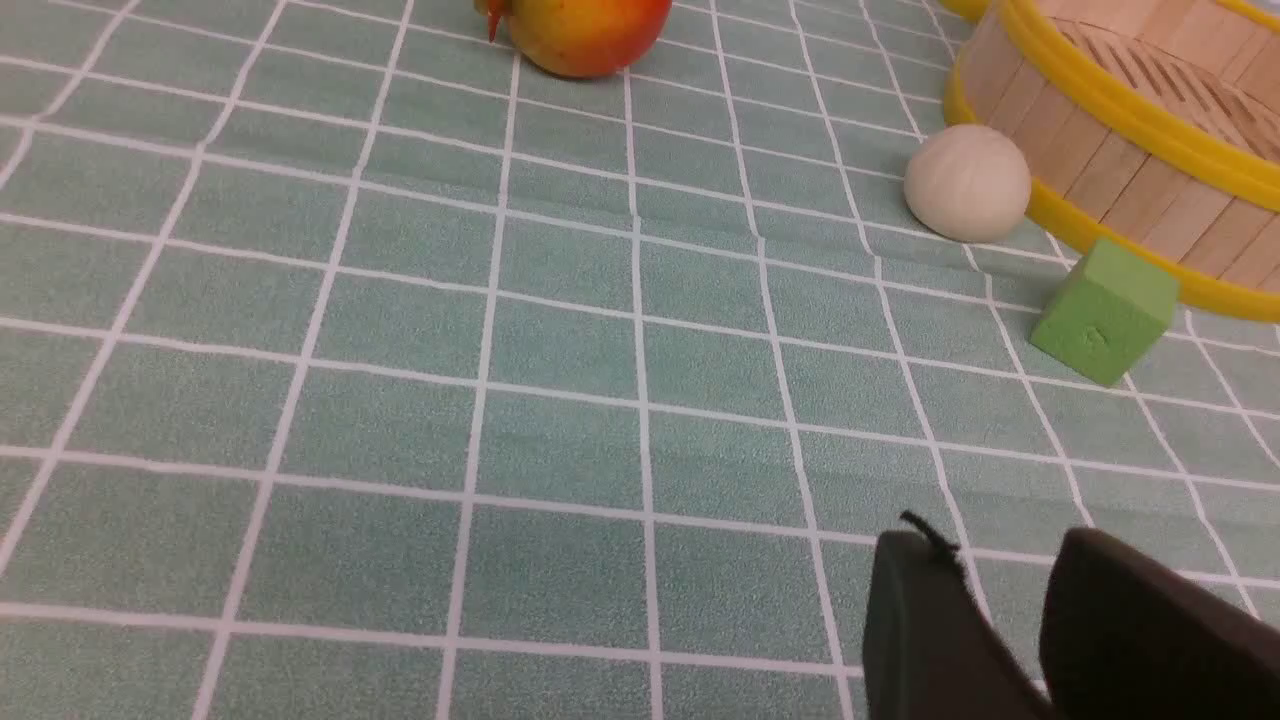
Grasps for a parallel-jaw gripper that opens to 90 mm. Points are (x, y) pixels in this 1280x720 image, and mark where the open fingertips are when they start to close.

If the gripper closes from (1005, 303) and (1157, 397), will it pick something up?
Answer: Yes

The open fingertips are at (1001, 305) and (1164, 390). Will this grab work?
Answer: Yes

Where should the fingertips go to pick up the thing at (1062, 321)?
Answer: [[1019, 288], [1158, 366]]

